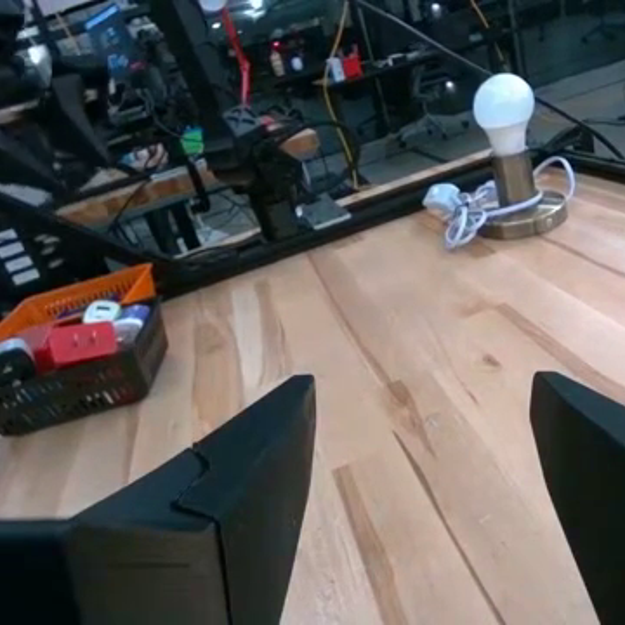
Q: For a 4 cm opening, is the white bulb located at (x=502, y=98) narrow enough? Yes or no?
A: No
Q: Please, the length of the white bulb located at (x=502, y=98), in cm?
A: About 8.2 cm
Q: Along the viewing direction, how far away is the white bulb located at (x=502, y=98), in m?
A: About 0.574 m
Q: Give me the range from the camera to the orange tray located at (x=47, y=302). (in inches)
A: About 24.2 in
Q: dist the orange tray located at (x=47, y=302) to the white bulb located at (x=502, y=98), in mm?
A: About 530 mm
